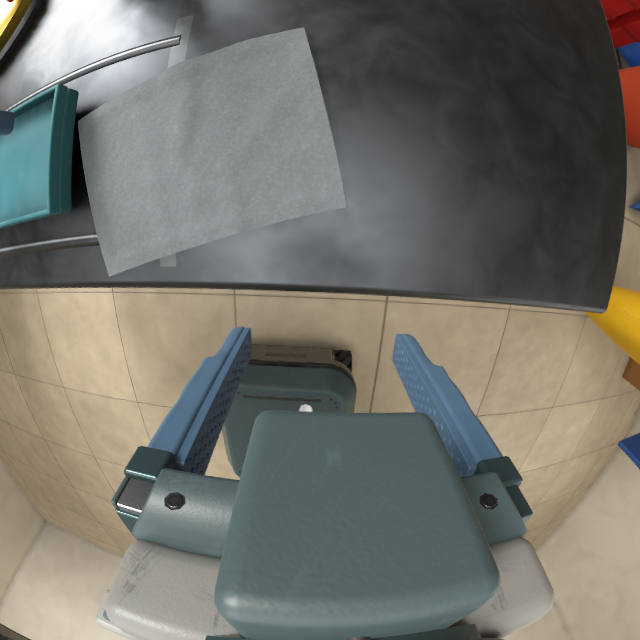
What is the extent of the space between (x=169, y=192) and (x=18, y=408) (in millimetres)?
2458

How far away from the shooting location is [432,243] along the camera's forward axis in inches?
8.91

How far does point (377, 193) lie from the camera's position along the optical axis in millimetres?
213

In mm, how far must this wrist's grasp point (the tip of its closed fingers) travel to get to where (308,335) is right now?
942

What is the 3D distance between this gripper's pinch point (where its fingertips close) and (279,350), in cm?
87.7

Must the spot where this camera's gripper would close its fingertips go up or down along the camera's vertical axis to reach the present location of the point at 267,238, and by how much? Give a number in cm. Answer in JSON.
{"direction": "up", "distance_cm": 7.7}

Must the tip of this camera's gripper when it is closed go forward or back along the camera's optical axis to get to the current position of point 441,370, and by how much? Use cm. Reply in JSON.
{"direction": "back", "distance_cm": 4.2}

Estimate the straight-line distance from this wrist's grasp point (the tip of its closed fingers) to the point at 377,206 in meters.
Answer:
0.119

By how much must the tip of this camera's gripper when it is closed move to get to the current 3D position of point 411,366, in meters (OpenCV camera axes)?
(0.041, 0.008, -0.033)

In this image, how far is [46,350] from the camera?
1136 millimetres

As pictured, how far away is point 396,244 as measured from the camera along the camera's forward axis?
0.745 feet

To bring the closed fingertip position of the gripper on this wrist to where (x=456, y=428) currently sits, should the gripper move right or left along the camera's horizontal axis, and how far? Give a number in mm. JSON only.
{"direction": "right", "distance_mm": 45}

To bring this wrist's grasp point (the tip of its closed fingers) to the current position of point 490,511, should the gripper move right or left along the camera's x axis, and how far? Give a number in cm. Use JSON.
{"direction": "right", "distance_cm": 3.5}

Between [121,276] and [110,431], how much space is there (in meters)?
1.615

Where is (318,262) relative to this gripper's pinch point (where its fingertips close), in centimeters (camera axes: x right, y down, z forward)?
(-0.3, -5.9, 6.4)

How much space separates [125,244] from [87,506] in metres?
2.924

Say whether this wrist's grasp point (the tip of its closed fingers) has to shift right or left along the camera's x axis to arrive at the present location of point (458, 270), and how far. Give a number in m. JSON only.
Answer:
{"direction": "right", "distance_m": 0.116}

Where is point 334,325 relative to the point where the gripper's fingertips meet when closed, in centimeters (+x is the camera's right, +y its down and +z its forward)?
(5.1, 0.6, 92.6)

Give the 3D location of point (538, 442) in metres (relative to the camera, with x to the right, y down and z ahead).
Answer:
(1.338, 0.750, 1.389)

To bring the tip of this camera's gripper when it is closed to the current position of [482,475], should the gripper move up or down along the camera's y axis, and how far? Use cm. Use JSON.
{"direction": "down", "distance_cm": 2.4}
